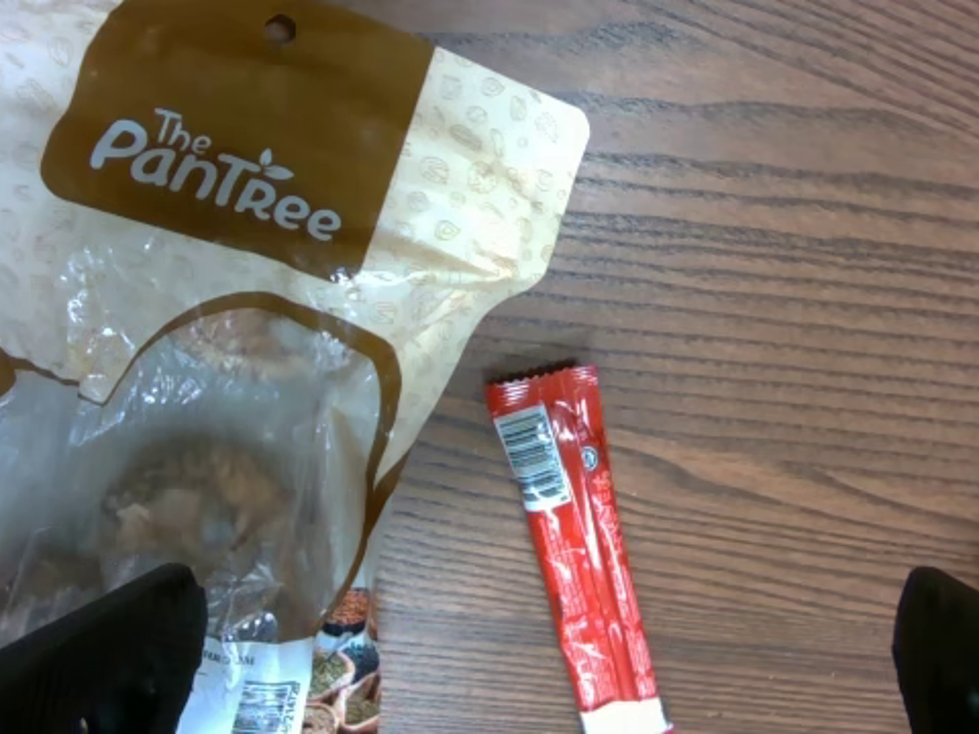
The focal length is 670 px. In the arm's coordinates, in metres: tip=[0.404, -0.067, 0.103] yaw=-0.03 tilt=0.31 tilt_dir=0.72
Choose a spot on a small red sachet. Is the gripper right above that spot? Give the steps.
Small red sachet: at (547, 410)
Spot straight below the gripper: (455, 393)
Offset right in the picture ~ 0.026 m
Offset up in the picture ~ -0.004 m
Picture right, in the arm's axes = (cos(yaw), sin(yaw)) = (cos(-0.03), sin(-0.03)) = (1.000, -0.030)
Picture up, in the arm's axes = (-sin(yaw), cos(yaw)) = (0.030, 1.000)
Move = offset right * picture right + offset up * picture up = 0.026 * (1.000, -0.030) + (-0.004) * (0.030, 1.000) = (0.026, -0.005) m
Target = tip + move = (0.404, -0.067) + (0.026, -0.005) = (0.430, -0.072) m
Length of the move = sqrt(0.026**2 + (-0.005)**2) = 0.026 m
Lined up (within 0.02 m)? 0.026 >= 0.02, so no
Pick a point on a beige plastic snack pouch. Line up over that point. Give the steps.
Beige plastic snack pouch: at (229, 192)
Spot straight below the gripper: (455, 393)
Offset right in the picture ~ -0.053 m
Offset up in the picture ~ 0.058 m
Picture right, in the arm's axes = (cos(yaw), sin(yaw)) = (cos(-0.03), sin(-0.03)) = (1.000, -0.030)
Picture up, in the arm's axes = (-sin(yaw), cos(yaw)) = (0.030, 1.000)
Move = offset right * picture right + offset up * picture up = -0.053 * (1.000, -0.030) + 0.058 * (0.030, 1.000) = (-0.051, 0.060) m
Target = tip + move = (0.404, -0.067) + (-0.051, 0.060) = (0.353, -0.007) m
Length of the move = sqrt((-0.051)**2 + 0.060**2) = 0.079 m
Lined up before the move (within 0.02 m)? 0.079 >= 0.02, so no
